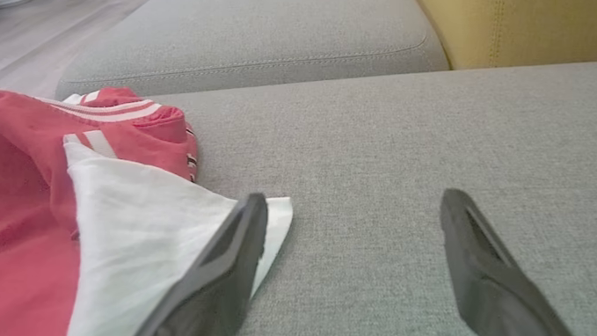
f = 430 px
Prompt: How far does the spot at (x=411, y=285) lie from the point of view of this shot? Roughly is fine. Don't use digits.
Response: Seven inches.

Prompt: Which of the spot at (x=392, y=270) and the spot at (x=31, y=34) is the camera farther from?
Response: The spot at (x=31, y=34).

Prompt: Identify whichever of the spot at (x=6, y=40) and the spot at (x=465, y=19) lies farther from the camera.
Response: The spot at (x=6, y=40).

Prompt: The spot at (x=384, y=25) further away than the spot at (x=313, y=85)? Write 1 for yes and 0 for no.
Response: 1

